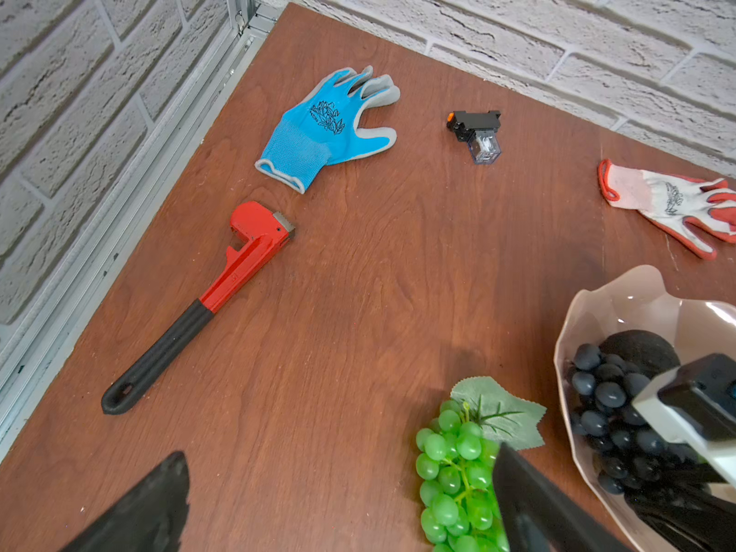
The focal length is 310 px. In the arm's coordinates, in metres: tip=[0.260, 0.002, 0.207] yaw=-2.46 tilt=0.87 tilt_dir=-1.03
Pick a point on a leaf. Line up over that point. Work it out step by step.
Leaf: at (508, 416)
Where the gripper would land: (308, 433)
Offset right in the picture: about 0.170 m
Offset up in the picture: about 0.013 m
Picture right, in the arm's axes = (cos(yaw), sin(yaw)) = (cos(-2.46), sin(-2.46)) = (-0.777, -0.630)
Picture up, in the arm's axes = (-sin(yaw), cos(yaw)) = (0.630, -0.777)
Move = offset right * picture right + offset up * picture up = 0.170 * (-0.777, -0.630) + 0.013 * (0.630, -0.777) = (-0.124, -0.117) m
New position = tip + move = (0.260, 0.002) + (-0.124, -0.117) = (0.136, -0.115) m
Distance to move = sqrt((-0.124)^2 + (-0.117)^2) = 0.170 m
Lined up before moving (within 0.02 m)? 0.170 >= 0.02, so no
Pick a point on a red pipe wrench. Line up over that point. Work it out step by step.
Red pipe wrench: at (263, 227)
Where the gripper would land: (308, 433)
Offset right in the picture: about -0.055 m
Offset up in the picture: about 0.183 m
Picture right, in the arm's axes = (cos(yaw), sin(yaw)) = (cos(-2.46), sin(-2.46)) = (-0.777, -0.630)
Picture up, in the arm's axes = (-sin(yaw), cos(yaw)) = (0.630, -0.777)
Move = offset right * picture right + offset up * picture up = -0.055 * (-0.777, -0.630) + 0.183 * (0.630, -0.777) = (0.158, -0.108) m
New position = tip + move = (0.260, 0.002) + (0.158, -0.108) = (0.418, -0.106) m
Distance to move = sqrt(0.158^2 + (-0.108)^2) = 0.191 m
Lined up before moving (within 0.02 m)? 0.191 >= 0.02, so no
